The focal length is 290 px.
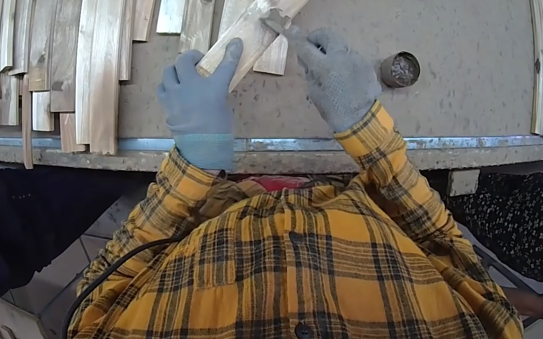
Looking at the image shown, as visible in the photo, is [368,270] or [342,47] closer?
[368,270]

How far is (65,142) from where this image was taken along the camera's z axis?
0.437m

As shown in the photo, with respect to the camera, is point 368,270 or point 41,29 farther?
point 41,29

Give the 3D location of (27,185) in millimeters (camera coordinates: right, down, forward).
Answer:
(-557, 59, 506)

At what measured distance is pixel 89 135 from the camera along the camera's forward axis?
42.8 centimetres

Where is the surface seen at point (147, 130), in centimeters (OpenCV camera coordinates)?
(-21.7, -6.6, 47.8)

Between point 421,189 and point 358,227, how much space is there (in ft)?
0.497

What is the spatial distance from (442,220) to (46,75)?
651 mm

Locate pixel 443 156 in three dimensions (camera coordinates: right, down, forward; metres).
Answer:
(0.332, -0.014, 0.493)

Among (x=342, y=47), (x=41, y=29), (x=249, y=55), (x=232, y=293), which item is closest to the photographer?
(x=232, y=293)

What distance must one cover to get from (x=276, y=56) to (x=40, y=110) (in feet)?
1.426

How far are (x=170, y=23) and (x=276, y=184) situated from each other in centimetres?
31.5

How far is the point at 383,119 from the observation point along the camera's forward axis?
0.309 meters

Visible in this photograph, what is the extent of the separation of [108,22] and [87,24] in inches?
1.69

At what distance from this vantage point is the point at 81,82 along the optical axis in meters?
0.403

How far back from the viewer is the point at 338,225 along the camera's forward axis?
0.235 metres

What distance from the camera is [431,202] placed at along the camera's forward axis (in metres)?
0.333

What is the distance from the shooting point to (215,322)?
0.562 ft

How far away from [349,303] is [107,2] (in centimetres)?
52.9

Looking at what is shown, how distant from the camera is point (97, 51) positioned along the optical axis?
39.3cm

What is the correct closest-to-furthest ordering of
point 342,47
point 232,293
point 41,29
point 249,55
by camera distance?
1. point 232,293
2. point 342,47
3. point 249,55
4. point 41,29

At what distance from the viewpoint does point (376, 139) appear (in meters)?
0.306
